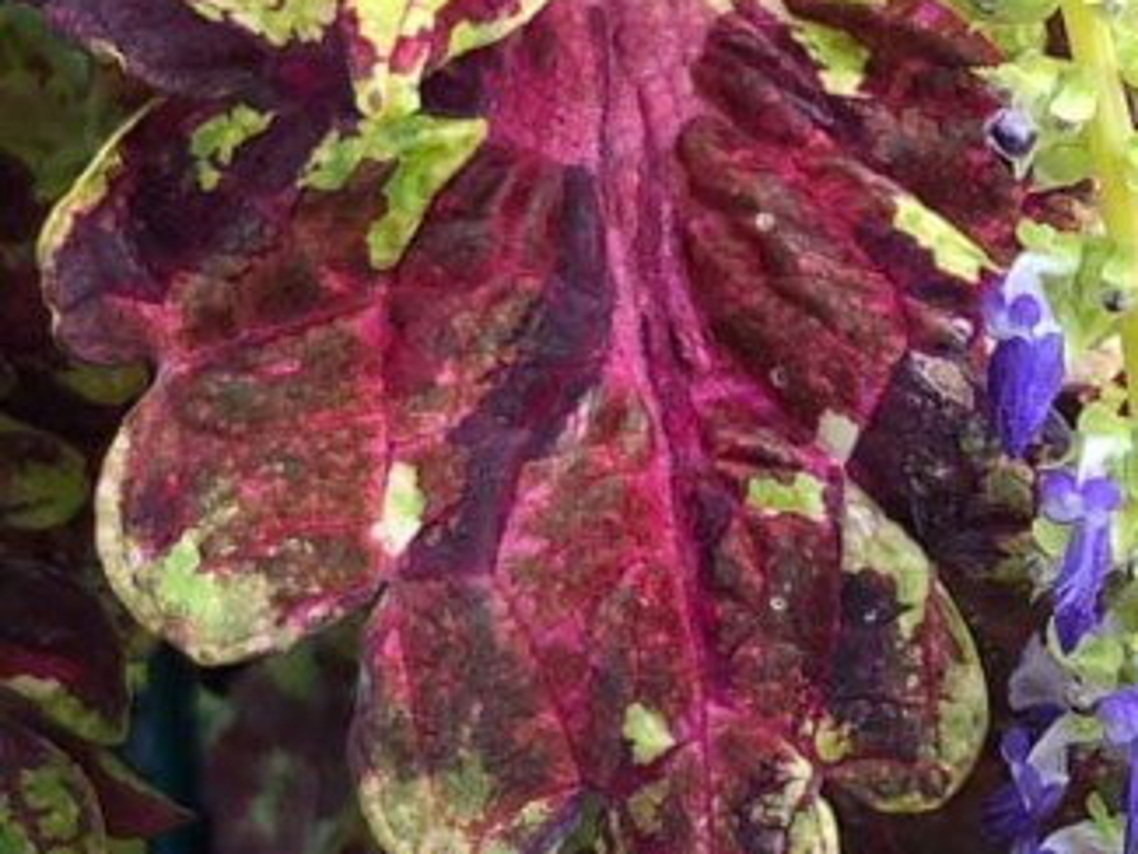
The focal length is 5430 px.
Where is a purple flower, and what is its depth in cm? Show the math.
Pixel: (1024, 355)
Edge pixels: (1020, 456), (1024, 257)
Span in the image = √((1024 − 1020)² + (456 − 257)²) = 199 px
Real span ≈ 1.7 cm
Distance = focal length × real span ÷ span in the image = 5430 × 1.7 ÷ 199 = 46.4 cm
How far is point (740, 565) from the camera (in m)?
0.505
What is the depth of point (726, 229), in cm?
52.1
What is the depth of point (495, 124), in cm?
51.9
